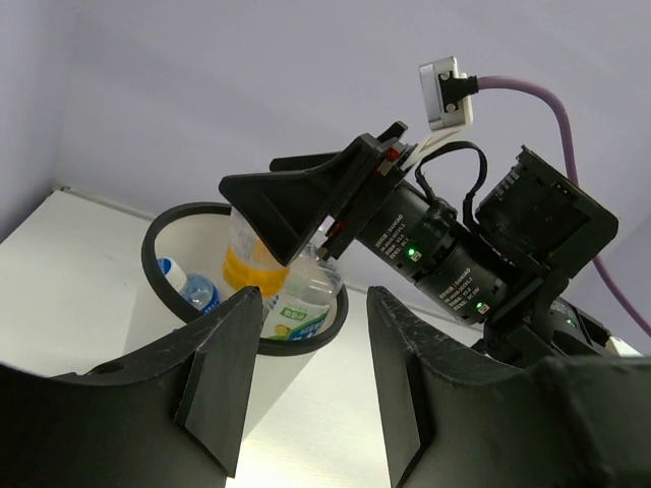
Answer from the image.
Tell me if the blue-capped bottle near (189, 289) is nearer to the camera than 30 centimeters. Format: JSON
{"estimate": false}

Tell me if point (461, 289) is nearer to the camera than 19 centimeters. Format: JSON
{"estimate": false}

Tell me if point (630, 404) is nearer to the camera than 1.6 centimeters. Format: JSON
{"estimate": false}

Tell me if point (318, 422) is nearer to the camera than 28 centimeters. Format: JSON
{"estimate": false}

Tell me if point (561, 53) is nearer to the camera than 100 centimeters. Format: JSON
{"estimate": true}

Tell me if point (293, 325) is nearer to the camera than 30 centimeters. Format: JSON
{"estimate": false}

